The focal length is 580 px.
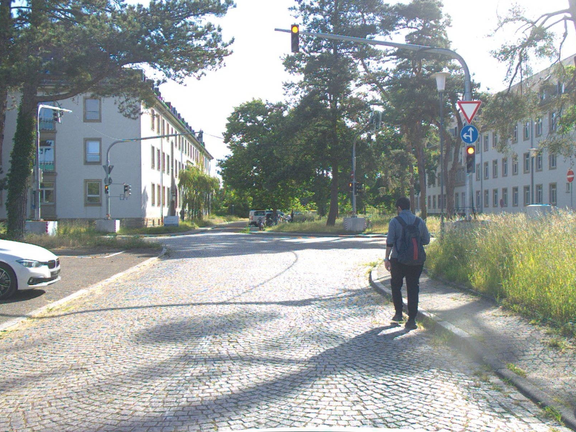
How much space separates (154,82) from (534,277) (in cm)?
1540

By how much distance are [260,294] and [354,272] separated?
503cm

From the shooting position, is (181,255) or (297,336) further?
(181,255)

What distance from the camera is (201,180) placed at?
70.8 metres

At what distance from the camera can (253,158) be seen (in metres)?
58.6

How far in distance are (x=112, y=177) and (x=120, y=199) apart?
1.95 meters

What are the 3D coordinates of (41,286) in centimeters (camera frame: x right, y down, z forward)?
(-461, 126, 1101)

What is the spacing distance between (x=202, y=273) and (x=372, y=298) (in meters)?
5.73

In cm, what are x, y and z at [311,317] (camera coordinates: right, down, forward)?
(35, 146, 880)

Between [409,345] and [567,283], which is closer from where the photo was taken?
[409,345]

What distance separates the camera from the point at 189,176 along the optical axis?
69988 mm

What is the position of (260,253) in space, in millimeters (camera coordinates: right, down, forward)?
(-1040, 1325, 21741)

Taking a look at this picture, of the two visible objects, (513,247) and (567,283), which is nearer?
(567,283)

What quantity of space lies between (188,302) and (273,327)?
2661 mm

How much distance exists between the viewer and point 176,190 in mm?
71579

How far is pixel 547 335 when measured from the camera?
674cm

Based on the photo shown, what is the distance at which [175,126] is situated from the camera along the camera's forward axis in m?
70.6

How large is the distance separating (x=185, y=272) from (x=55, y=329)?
7.57 metres

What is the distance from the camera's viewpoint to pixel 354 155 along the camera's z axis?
43.1 m

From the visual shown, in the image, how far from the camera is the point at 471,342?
663 cm

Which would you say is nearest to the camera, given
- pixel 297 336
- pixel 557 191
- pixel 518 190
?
pixel 297 336

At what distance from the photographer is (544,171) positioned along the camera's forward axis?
59.9m

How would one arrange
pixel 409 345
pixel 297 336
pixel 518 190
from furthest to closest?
pixel 518 190 → pixel 297 336 → pixel 409 345
